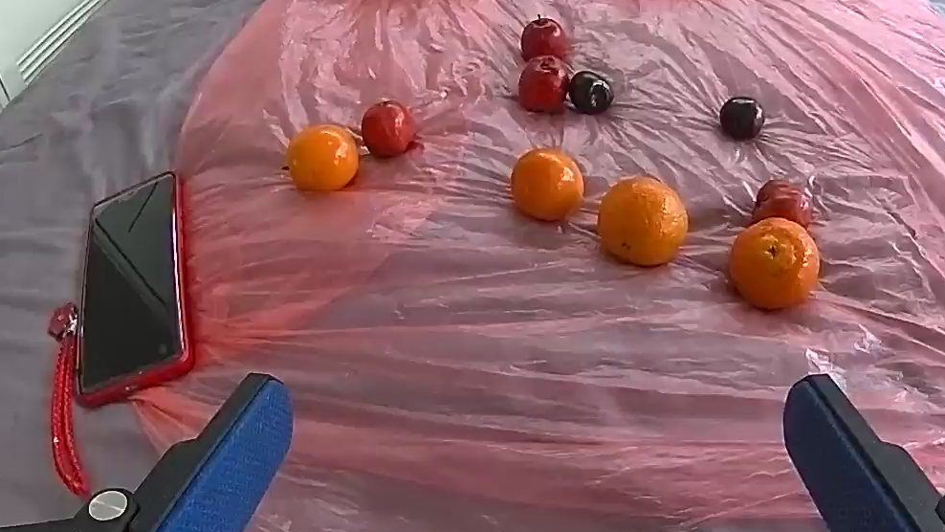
**Question:** If the photo were rotated 180 degrees, which side of the red apple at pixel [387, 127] would the smooth orange at pixel [643, 217] be on, left or right?
(A) left
(B) right
**Answer:** (A) left

**Question:** To switch this shot from landscape to portrait, suppose you rotate it a quarter turn to the right, clockwise. Would the smooth orange at pixel [643, 217] then sit below or above the red apple?
(A) below
(B) above
**Answer:** (A) below

